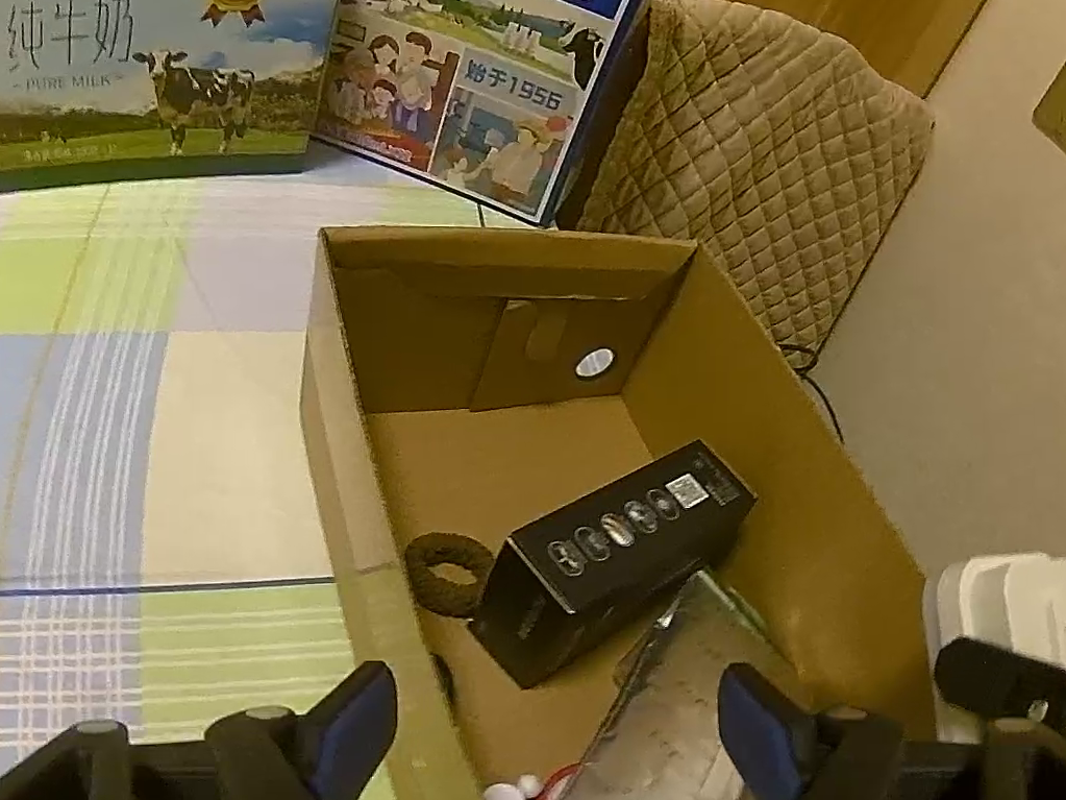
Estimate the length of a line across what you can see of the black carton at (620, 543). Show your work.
Real size ≈ 14.7 cm
Edge pixels: (478, 640), (728, 470)
Size in pixels = √((728 − 478)² + (640 − 470)²) = 302 px
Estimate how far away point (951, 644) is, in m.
0.189
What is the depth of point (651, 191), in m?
0.705
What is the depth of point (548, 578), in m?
0.315
